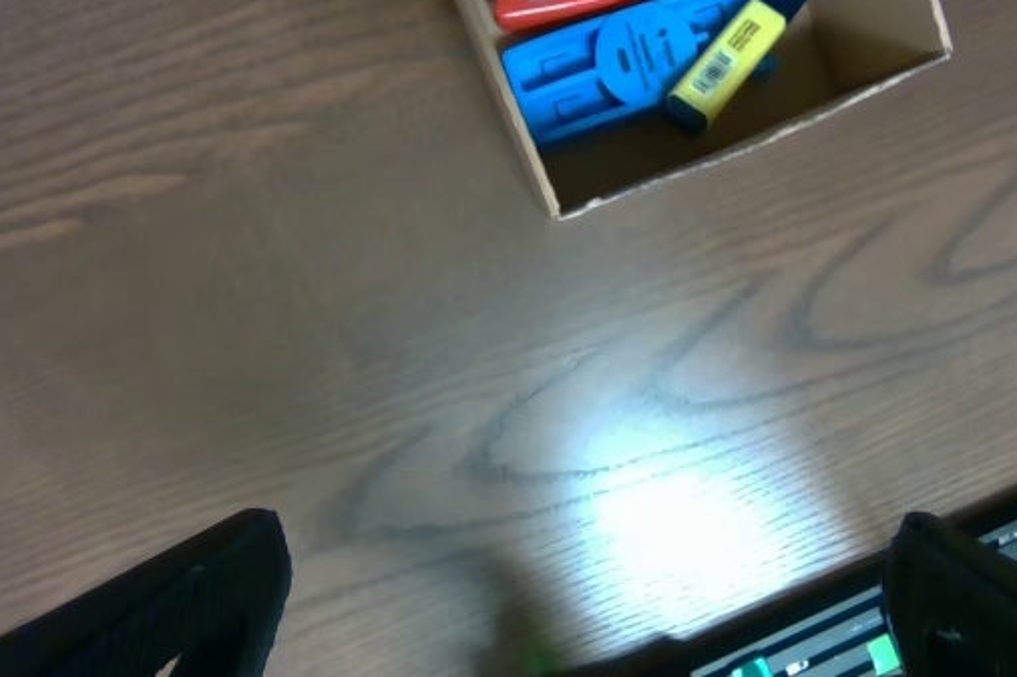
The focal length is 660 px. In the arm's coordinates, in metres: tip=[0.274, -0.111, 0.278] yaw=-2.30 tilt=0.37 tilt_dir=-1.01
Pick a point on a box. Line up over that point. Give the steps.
Box: pixel (865, 37)
Where the gripper would land: (528, 321)
Offset right in the picture ≈ 0.172 m
Offset up in the picture ≈ 0.153 m
Picture right, in the arm's axes = (cos(yaw), sin(yaw)) = (cos(-2.30), sin(-2.30)) = (-0.666, -0.746)
Picture up, in the arm's axes = (-sin(yaw), cos(yaw)) = (0.746, -0.666)
Move = offset right × picture right + offset up × picture up = 0.172 × (-0.666, -0.746) + 0.153 × (0.746, -0.666) = (0.000, -0.230) m
Goal = tip + move = (0.274, -0.111) + (0.000, -0.230) = (0.274, -0.341) m
Length of the move = √(0.000² + (-0.230)²) = 0.230 m
Lined up already (within 0.02 m)? 0.230 ≥ 0.02, so no
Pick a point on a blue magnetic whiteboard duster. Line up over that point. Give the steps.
Blue magnetic whiteboard duster: pixel (591, 73)
Where the gripper would land: (528, 321)
Offset right in the picture ≈ 0.032 m
Offset up in the picture ≈ 0.135 m
Picture right, in the arm's axes = (cos(yaw), sin(yaw)) = (cos(-2.30), sin(-2.30)) = (-0.666, -0.746)
Picture up, in the arm's axes = (-sin(yaw), cos(yaw)) = (0.746, -0.666)
Move = offset right × picture right + offset up × picture up = 0.032 × (-0.666, -0.746) + 0.135 × (0.746, -0.666) = (0.079, -0.114) m
Goal = tip + move = (0.274, -0.111) + (0.079, -0.114) = (0.353, -0.225) m
Length of the move = √(0.079² + (-0.114)²) = 0.139 m
Lined up already (within 0.02 m)? 0.139 ≥ 0.02, so no
